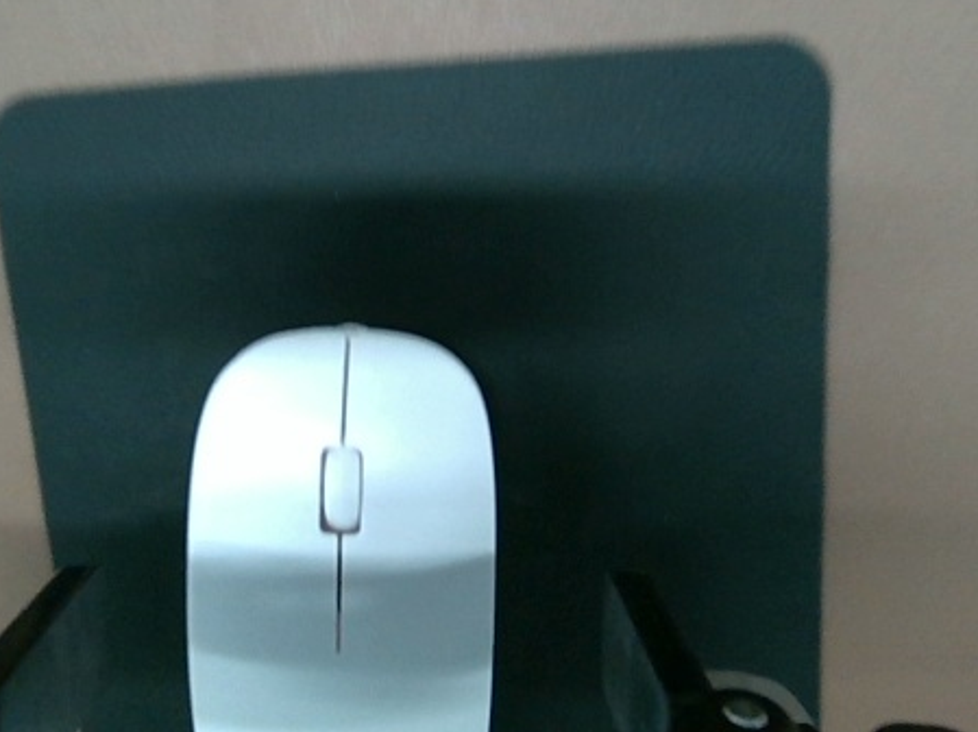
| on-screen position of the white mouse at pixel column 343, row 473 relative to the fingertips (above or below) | above |
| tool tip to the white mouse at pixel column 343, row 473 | 2.6 cm |
